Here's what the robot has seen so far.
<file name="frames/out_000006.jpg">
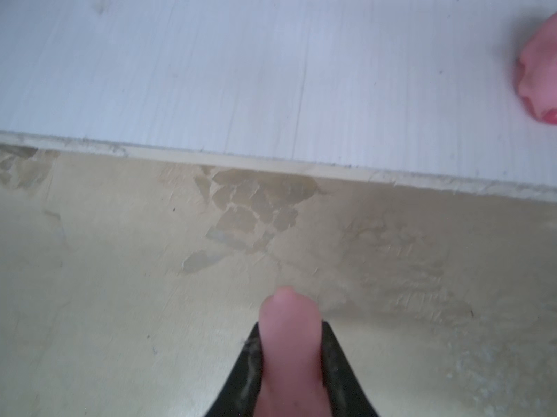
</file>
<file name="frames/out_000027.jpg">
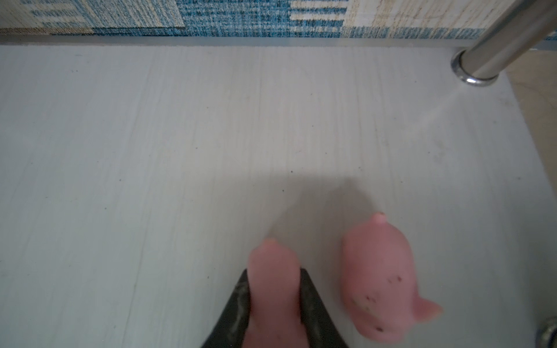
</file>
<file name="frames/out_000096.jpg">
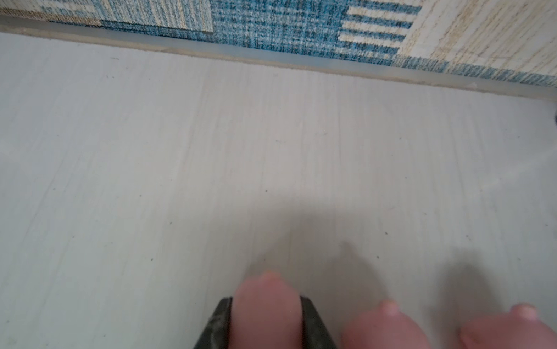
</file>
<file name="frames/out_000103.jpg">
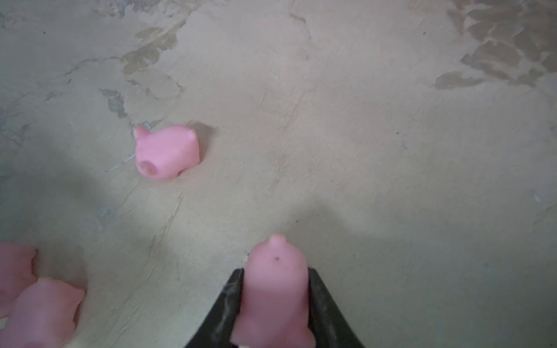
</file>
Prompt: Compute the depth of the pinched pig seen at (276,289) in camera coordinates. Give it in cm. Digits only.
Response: 7.7

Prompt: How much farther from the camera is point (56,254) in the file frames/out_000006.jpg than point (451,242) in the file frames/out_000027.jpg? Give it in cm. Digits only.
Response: 8.9

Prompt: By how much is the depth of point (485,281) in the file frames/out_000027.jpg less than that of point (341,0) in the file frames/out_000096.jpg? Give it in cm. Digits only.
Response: 14.0

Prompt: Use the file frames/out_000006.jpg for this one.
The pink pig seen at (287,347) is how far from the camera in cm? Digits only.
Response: 7.8

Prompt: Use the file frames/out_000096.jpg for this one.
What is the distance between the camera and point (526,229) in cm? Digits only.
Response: 13.0

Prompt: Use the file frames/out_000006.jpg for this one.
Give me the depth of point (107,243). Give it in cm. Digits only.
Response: 19.3

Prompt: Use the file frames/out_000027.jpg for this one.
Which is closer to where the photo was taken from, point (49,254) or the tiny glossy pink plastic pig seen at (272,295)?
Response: tiny glossy pink plastic pig seen at (272,295)

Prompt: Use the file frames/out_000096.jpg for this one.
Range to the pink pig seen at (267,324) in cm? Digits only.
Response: 8.1

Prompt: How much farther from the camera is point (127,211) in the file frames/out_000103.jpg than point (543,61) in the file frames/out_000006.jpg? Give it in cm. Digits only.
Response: 5.2

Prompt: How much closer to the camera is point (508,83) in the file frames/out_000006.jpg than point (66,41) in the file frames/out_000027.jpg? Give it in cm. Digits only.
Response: 16.5

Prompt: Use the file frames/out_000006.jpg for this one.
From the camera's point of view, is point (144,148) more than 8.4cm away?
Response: yes

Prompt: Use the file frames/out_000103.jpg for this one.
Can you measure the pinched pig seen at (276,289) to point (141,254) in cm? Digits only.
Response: 11.4

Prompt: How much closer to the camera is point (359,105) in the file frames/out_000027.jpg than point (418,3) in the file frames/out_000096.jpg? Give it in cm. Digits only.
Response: 10.6

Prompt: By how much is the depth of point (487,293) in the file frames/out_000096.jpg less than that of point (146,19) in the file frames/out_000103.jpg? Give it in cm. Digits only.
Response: 8.1

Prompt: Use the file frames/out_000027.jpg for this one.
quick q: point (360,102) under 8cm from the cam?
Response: no

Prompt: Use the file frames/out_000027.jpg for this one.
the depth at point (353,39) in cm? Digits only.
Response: 26.3

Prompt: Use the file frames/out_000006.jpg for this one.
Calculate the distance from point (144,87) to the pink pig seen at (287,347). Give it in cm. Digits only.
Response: 14.8

